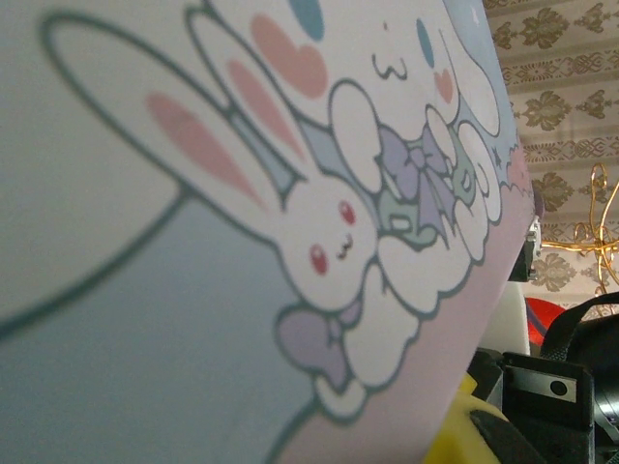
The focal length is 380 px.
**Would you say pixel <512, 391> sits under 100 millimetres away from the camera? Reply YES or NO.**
NO

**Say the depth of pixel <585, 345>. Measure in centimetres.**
21.0 centimetres

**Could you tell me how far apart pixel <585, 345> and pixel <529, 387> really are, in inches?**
3.0 inches

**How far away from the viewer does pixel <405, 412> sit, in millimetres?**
58 millimetres

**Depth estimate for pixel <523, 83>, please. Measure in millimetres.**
659 millimetres

